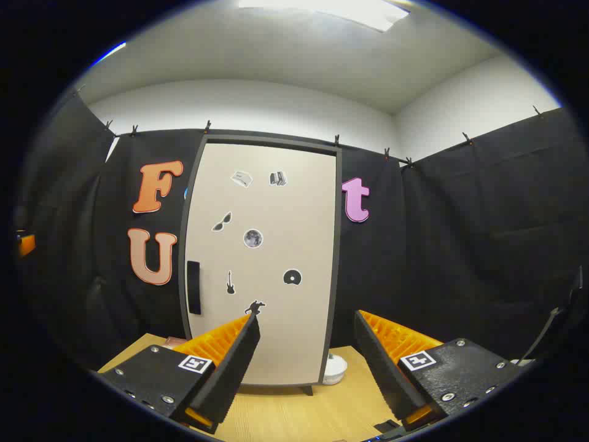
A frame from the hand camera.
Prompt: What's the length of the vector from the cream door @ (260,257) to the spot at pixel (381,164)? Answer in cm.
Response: Roughly 116.4cm in a straight line.

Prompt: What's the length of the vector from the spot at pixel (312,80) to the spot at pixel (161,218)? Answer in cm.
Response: Roughly 197.2cm in a straight line.

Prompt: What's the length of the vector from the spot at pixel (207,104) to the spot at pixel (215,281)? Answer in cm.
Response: Roughly 172.4cm in a straight line.

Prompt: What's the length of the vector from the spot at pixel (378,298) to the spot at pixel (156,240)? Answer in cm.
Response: Roughly 131.0cm in a straight line.

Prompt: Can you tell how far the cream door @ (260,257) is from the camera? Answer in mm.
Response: About 454mm from the camera.

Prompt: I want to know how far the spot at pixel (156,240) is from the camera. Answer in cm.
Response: 81.6cm from the camera.

